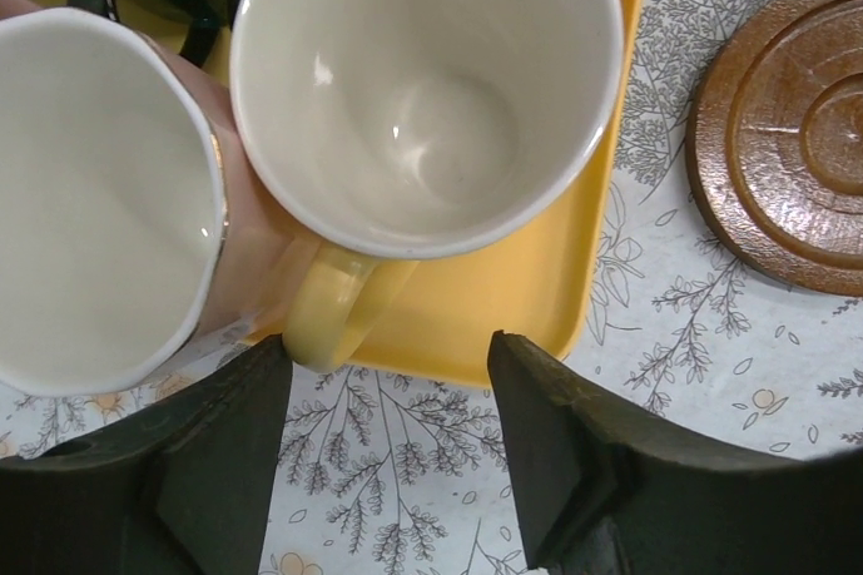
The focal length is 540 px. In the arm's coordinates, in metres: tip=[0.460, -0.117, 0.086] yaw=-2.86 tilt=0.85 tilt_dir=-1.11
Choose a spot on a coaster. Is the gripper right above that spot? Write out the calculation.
Coaster: pixel (811, 127)
Going straight down, the gripper lands at: (433, 320)
Error right in the picture ≈ 0.132 m
Error up in the picture ≈ 0.070 m
Picture right, in the arm's axes = (cos(yaw), sin(yaw)) = (cos(-2.86), sin(-2.86)) = (-0.961, -0.278)
Picture up, in the arm's axes = (-sin(yaw), cos(yaw)) = (0.278, -0.961)
Move = error right × picture right + error up × picture up = 0.132 × (-0.961, -0.278) + 0.070 × (0.278, -0.961) = (-0.107, -0.104) m
Target = tip + move = (0.460, -0.117) + (-0.107, -0.104) = (0.353, -0.221) m
Distance to move = √((-0.107)² + (-0.104)²) = 0.149 m
Lined up (within 0.02 m)? 0.149 ≥ 0.02, so no
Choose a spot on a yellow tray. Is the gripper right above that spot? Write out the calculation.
Yellow tray: pixel (511, 287)
Going straight down, the gripper lands at: (433, 320)
Error right in the picture ≈ 0.031 m
Error up in the picture ≈ 0.014 m
Picture right, in the arm's axes = (cos(yaw), sin(yaw)) = (cos(-2.86), sin(-2.86)) = (-0.961, -0.278)
Picture up, in the arm's axes = (-sin(yaw), cos(yaw)) = (0.278, -0.961)
Move = error right × picture right + error up × picture up = 0.031 × (-0.961, -0.278) + 0.014 × (0.278, -0.961) = (-0.026, -0.022) m
Target = tip + move = (0.460, -0.117) + (-0.026, -0.022) = (0.434, -0.139) m
Distance to move = √((-0.026)² + (-0.022)²) = 0.034 m
Lined up (within 0.02 m)? 0.034 ≥ 0.02, so no
